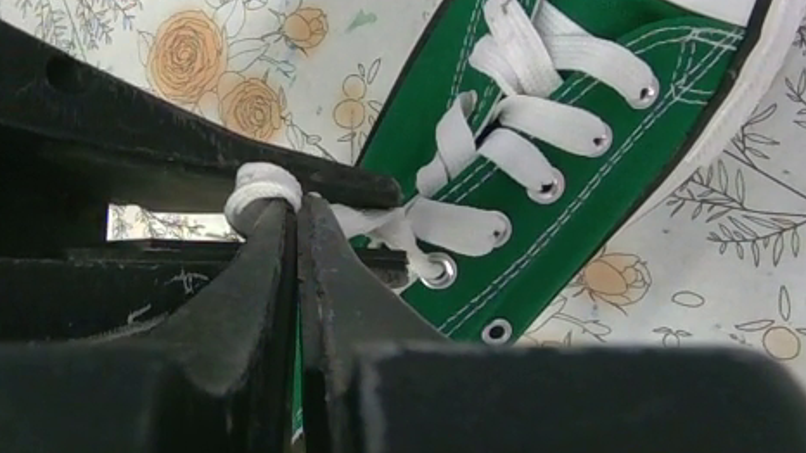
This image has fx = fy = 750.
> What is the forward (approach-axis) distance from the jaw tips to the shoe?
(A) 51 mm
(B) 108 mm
A
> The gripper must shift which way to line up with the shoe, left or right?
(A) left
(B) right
B
